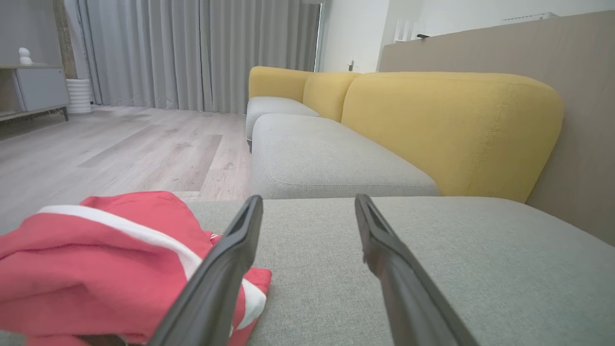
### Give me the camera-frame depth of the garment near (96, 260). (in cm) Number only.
14

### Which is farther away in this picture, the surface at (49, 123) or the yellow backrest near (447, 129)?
surface at (49, 123)

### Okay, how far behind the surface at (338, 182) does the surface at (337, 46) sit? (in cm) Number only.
192

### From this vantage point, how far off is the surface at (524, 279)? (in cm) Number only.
29

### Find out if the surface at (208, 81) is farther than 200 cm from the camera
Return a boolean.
True

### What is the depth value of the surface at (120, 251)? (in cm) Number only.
15

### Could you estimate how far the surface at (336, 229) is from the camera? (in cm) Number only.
35

